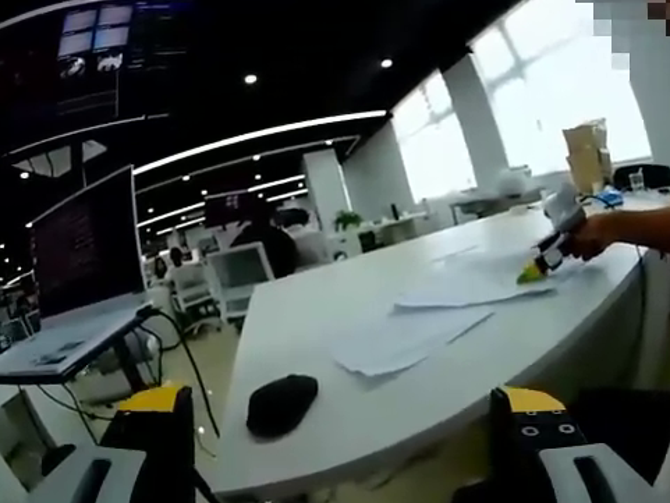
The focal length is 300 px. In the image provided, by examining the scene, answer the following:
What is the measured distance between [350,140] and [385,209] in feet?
5.466

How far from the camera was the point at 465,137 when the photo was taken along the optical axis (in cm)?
329.0

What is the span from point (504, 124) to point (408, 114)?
207.2cm

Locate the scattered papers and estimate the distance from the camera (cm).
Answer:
[410, 337], 39.7 cm

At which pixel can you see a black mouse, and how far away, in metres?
(280,401), 0.276 metres

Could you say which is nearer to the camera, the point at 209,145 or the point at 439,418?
the point at 439,418

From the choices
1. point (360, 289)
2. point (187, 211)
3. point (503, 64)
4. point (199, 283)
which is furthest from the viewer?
point (187, 211)

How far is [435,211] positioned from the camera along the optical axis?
3916mm

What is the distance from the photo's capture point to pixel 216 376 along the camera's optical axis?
7.008 feet

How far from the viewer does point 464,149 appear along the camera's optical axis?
11.380 ft

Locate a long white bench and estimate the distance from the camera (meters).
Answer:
[323,421], 0.260 meters

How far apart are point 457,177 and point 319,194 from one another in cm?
276.3

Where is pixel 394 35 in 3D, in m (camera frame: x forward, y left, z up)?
(2.643, -0.680, 2.469)

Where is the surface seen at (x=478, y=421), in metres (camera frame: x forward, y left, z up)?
(0.219, -0.135, -0.160)

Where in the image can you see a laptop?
(80, 268)

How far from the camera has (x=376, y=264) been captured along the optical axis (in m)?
1.059

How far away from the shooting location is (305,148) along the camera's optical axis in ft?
18.710

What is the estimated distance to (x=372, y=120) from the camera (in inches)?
206.68

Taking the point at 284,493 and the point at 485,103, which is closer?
the point at 284,493

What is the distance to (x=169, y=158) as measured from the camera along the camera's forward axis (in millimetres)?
3705

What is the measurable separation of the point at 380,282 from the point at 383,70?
3793mm
